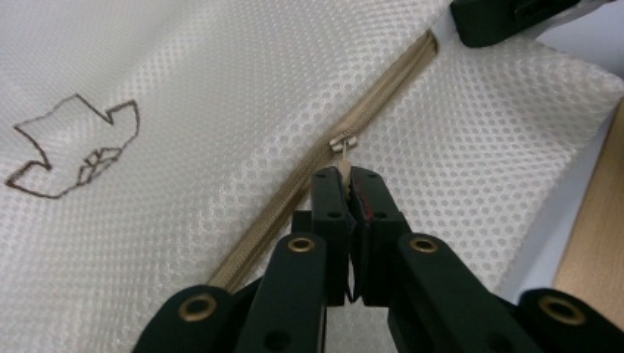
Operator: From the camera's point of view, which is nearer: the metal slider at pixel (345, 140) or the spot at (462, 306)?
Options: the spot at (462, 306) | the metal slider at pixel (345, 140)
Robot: the spot at (462, 306)
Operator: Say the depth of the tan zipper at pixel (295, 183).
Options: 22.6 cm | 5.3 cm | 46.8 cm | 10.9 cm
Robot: 10.9 cm
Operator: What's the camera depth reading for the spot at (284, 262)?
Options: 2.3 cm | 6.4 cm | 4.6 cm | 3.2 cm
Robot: 6.4 cm
